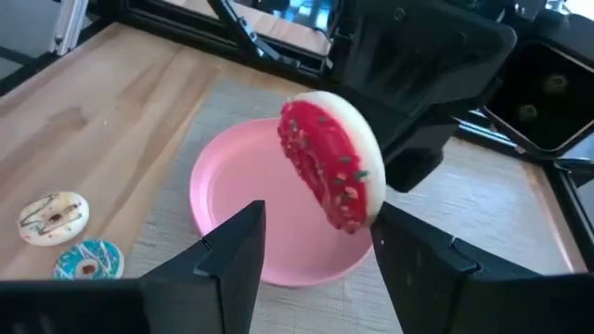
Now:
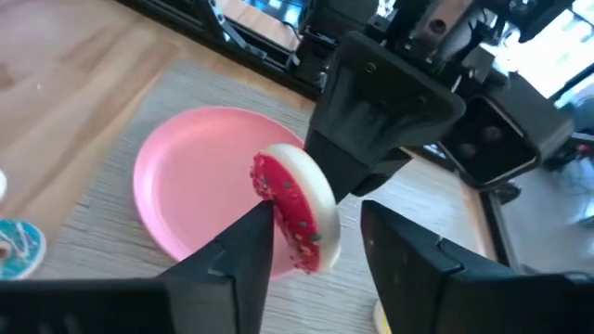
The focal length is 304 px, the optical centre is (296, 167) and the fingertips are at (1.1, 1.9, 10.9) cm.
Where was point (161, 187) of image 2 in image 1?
[215, 199]
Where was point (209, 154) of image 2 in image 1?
[256, 164]
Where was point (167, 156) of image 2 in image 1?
[218, 170]
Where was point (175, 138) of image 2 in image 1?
[224, 153]
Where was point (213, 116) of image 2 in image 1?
[257, 128]
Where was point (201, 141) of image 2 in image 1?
[248, 153]
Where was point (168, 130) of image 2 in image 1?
[217, 146]
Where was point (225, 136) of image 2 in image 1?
[269, 146]
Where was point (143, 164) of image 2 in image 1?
[197, 180]
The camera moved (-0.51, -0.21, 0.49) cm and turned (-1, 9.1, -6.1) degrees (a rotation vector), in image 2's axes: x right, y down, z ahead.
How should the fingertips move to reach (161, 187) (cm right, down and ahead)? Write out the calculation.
In image 1: (215, 199)
Lens distortion: small
Without the rotation = (215, 199) rotated by (1, -9.1, 6.1) degrees = (158, 183)
Disparity in y = 183 - 187 = -4 px, too small to triangulate
Depth ~ 28.2 cm
Right of the camera = (x - centre x) * depth / focal length = (161 - 296) * 28.2 / 304 = -12.5 cm
Down from the camera = (y - centre y) * depth / focal length = (187 - 167) * 28.2 / 304 = 1.9 cm
Offset = (right, down, depth) - fingertips = (-12.5, 1.9, 28.2) - (1.1, 1.9, 10.9) = (-13.6, 0.0, 17.3) cm
Between the fingers? no
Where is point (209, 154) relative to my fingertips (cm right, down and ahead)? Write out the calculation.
In image 1: (256, 164)
Lens distortion: small
Without the rotation = (256, 164) rotated by (1, -9.1, 6.1) degrees = (206, 151)
Disparity in x = 206 - 209 = -3 px, too small to triangulate
Depth ~ 32.5 cm
Right of the camera = (x - centre x) * depth / focal length = (209 - 296) * 32.5 / 304 = -9.3 cm
Down from the camera = (y - centre y) * depth / focal length = (154 - 167) * 32.5 / 304 = -1.4 cm
Offset = (right, down, depth) - fingertips = (-9.3, -1.4, 32.5) - (1.1, 1.9, 10.9) = (-10.4, -3.3, 21.6) cm
Between the fingers? no
